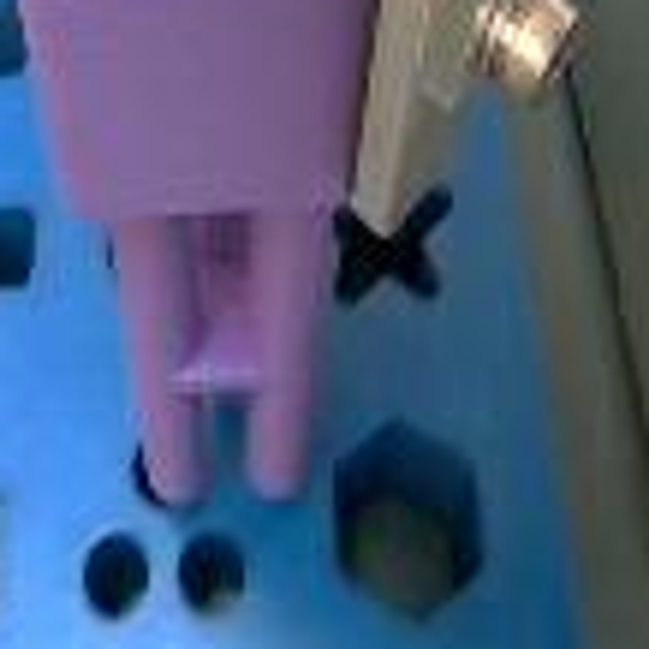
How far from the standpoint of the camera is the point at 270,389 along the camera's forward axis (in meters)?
0.204

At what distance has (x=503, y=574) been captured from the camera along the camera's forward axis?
10.19 inches

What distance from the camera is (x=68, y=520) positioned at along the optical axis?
258 mm

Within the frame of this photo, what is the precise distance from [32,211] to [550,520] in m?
0.171

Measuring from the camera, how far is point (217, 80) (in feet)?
0.394

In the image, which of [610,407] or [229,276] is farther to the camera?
[610,407]

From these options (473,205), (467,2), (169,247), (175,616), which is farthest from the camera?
(473,205)

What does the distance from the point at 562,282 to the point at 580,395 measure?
3.3 centimetres

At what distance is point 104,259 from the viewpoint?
28.8 cm

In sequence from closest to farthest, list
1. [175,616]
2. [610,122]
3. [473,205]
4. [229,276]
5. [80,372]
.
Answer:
1. [229,276]
2. [175,616]
3. [80,372]
4. [473,205]
5. [610,122]

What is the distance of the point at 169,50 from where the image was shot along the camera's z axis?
0.379 ft

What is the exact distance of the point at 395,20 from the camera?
0.109 m

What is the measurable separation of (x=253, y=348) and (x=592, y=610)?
0.161 metres

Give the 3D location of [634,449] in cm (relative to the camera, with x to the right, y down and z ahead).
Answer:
(10.0, 3.0, 32.5)

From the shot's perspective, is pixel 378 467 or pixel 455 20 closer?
pixel 455 20

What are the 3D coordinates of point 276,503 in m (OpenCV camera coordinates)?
(-0.014, 0.037, 0.262)

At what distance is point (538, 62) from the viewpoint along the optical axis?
10.7 cm

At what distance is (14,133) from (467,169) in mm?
150

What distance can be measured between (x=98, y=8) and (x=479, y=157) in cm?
21.0

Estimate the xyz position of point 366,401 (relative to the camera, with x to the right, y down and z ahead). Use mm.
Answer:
(11, 16, 274)

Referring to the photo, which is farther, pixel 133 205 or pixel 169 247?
pixel 169 247

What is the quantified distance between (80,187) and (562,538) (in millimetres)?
174

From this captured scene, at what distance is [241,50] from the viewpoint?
11.7 centimetres
